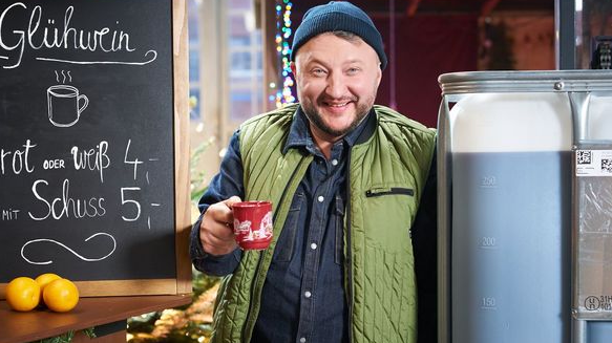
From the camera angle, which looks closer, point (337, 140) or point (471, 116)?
point (471, 116)

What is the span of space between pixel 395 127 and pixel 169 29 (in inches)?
26.1

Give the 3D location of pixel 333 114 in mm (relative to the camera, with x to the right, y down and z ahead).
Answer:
(71, -147, 1958)

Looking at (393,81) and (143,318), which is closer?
(143,318)

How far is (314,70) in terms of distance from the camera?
196 cm

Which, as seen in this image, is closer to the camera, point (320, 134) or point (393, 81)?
point (320, 134)

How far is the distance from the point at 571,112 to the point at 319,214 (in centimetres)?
68

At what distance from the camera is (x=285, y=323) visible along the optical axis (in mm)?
1982

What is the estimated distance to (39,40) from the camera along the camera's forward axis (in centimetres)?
192

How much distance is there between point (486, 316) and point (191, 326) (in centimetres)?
209

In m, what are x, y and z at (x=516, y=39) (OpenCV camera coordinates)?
(1.60, -1.00, 5.74)

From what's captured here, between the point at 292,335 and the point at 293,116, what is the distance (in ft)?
2.01

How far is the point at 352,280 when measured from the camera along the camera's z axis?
1890 mm

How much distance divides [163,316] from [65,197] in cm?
169

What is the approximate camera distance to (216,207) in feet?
6.11

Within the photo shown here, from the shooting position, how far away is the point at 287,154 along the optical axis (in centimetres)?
205

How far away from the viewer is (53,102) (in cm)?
192

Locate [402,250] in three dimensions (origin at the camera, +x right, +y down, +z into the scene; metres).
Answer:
(0.24, 0.20, 1.92)

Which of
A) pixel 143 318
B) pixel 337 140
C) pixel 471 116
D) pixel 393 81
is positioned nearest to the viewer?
pixel 471 116

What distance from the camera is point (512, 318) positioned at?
1.70 m

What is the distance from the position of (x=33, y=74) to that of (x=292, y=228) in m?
0.78

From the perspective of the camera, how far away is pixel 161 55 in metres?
1.97

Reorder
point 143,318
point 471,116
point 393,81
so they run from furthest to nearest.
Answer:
1. point 393,81
2. point 143,318
3. point 471,116
